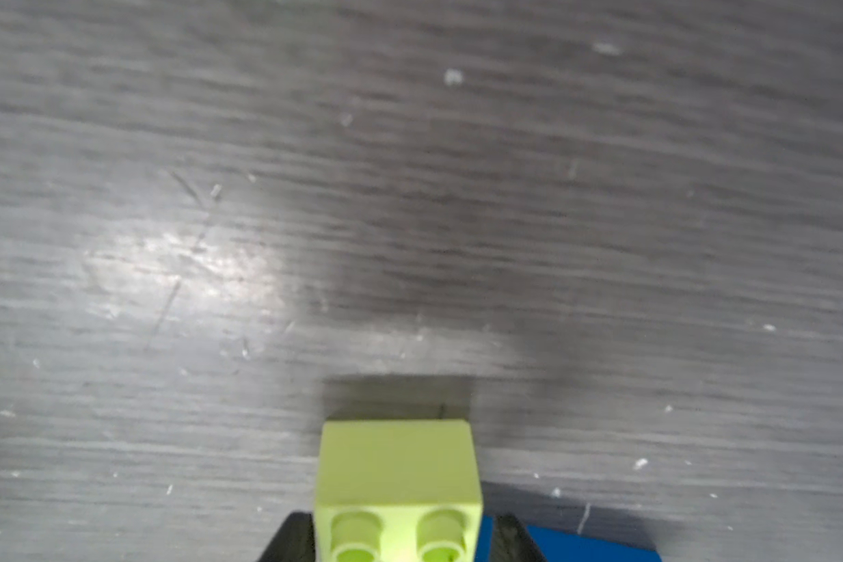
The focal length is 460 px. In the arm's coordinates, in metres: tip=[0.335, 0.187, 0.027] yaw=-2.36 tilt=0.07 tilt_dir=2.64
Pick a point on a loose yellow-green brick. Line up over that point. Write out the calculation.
Loose yellow-green brick: pixel (394, 462)
Spot straight below the gripper: (416, 535)
Offset right in the picture ≈ -0.005 m
Offset up in the picture ≈ 0.015 m
Picture right, in the arm's axes = (cos(yaw), sin(yaw)) = (cos(-2.36), sin(-2.36)) = (-0.710, -0.704)
Picture up, in the arm's axes = (-sin(yaw), cos(yaw)) = (0.704, -0.710)
Move = offset right · picture right + offset up · picture up = -0.005 · (-0.710, -0.704) + 0.015 · (0.704, -0.710) = (0.014, -0.007) m
New position = tip + move = (0.335, 0.187) + (0.014, -0.007) = (0.349, 0.180) m
Distance to move = √(0.014² + (-0.007)²) = 0.016 m
Lined up already (within 0.02 m)? 0.016 < 0.02, so yes
